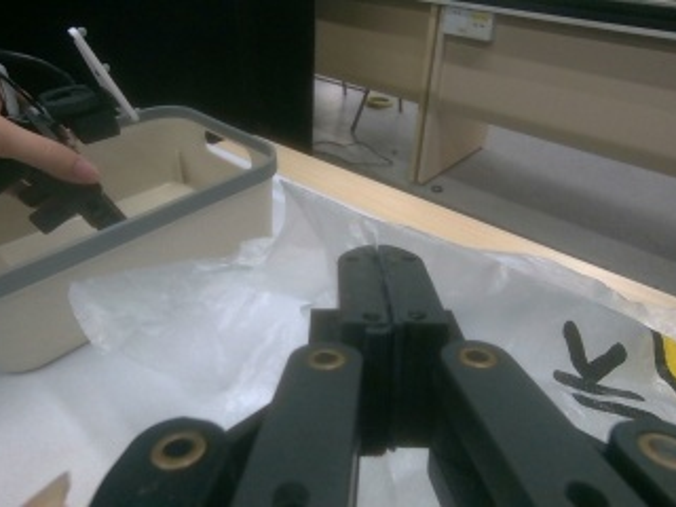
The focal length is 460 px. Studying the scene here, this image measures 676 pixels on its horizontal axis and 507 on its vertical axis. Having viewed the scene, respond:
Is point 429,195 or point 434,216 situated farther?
point 429,195

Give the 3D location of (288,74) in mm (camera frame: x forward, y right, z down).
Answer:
(1517, -164, -591)

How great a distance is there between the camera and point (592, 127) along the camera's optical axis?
1.43m

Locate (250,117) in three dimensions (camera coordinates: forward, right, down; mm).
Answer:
(1458, -278, -433)

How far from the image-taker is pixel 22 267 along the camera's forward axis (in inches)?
10.66

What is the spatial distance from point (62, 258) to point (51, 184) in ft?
0.28

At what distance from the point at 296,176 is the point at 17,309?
0.38m

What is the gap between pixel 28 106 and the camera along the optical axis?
32.0cm

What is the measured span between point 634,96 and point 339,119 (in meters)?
1.47

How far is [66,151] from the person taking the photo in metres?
0.32

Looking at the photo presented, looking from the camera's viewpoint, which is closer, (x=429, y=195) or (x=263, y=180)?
(x=263, y=180)

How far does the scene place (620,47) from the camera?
127.9 cm

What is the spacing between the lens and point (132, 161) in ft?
1.61

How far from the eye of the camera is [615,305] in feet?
1.22

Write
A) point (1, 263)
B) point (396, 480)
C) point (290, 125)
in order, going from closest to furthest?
1. point (396, 480)
2. point (1, 263)
3. point (290, 125)

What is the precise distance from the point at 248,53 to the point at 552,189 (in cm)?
138.5

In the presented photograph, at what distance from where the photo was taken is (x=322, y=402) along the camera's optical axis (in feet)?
0.20
